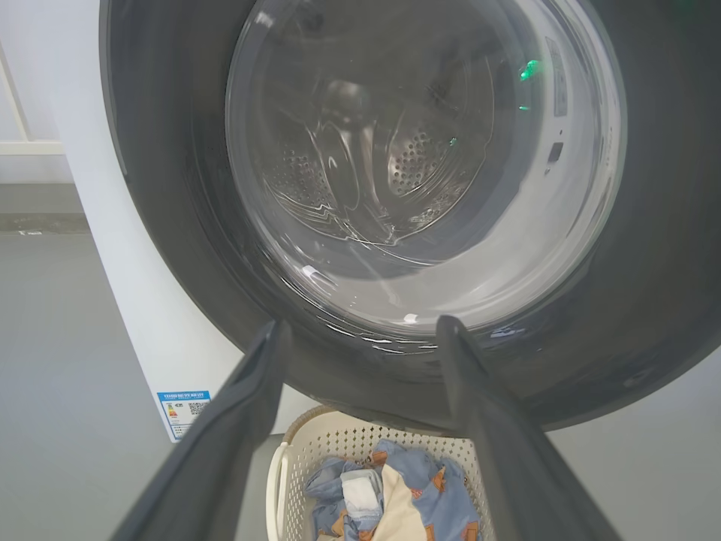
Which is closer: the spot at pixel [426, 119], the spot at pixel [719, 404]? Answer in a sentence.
It looks like the spot at pixel [426, 119] is nearer.
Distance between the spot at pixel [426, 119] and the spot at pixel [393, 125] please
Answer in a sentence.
That's roughly 0.036 m.
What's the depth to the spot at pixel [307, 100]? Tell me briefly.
Roughly 0.364 m.
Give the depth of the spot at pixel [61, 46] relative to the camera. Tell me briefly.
Maybe 0.289 m.
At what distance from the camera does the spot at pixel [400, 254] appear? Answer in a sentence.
I'd estimate 0.454 m.
